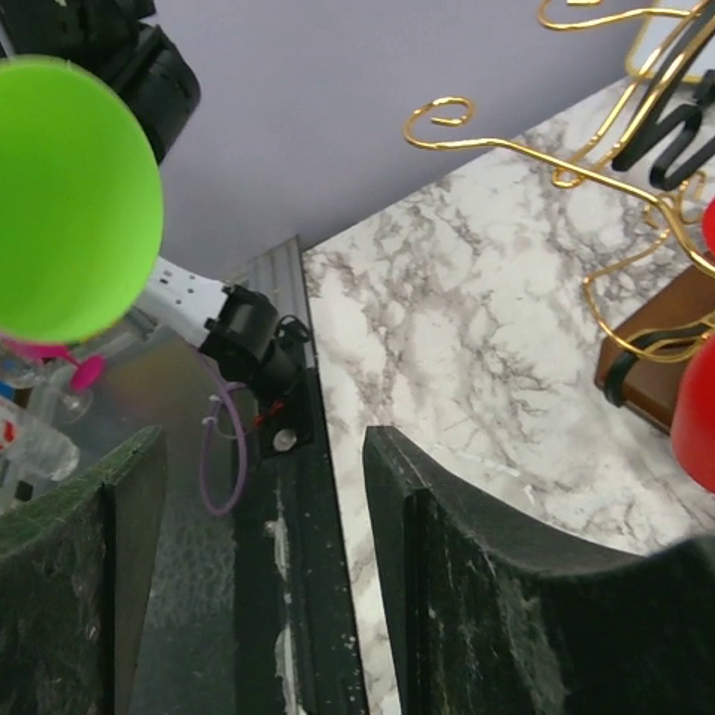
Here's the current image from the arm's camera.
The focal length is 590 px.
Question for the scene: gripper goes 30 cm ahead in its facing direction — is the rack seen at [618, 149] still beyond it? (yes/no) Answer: no
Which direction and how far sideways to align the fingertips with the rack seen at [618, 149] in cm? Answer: For the fingers to line up with the rack seen at [618, 149], the hand should shift 18.0 cm right.
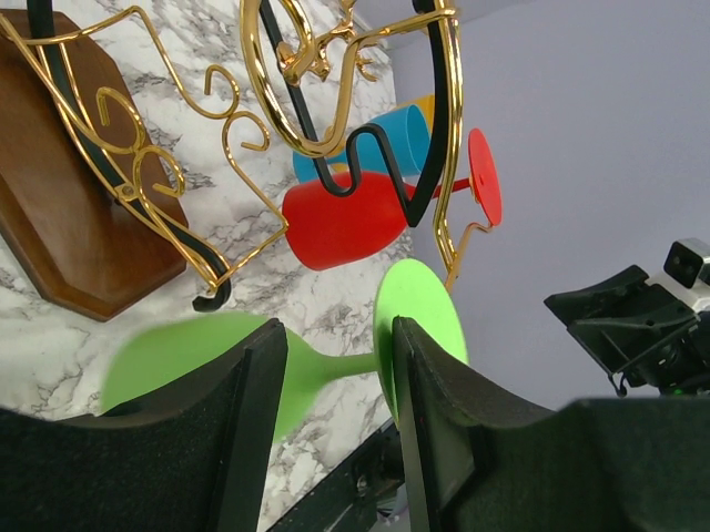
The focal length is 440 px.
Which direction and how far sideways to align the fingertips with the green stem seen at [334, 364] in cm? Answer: For the fingers to line up with the green stem seen at [334, 364], the hand should shift 0.3 cm left.
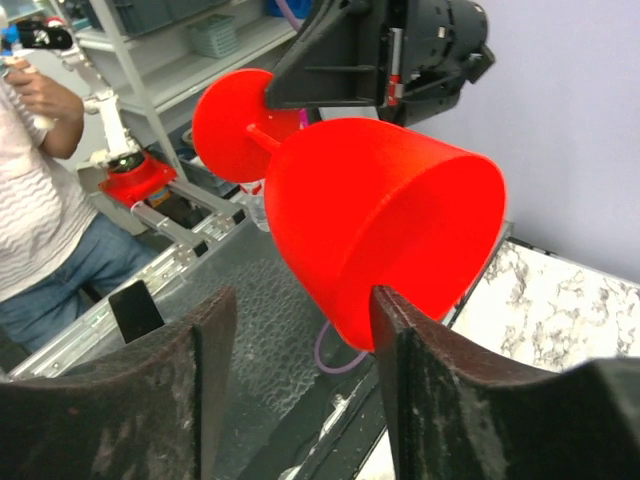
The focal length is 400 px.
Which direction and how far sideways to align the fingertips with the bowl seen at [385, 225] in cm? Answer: For the fingers to line up with the bowl seen at [385, 225], the hand should shift 3.6 cm right.
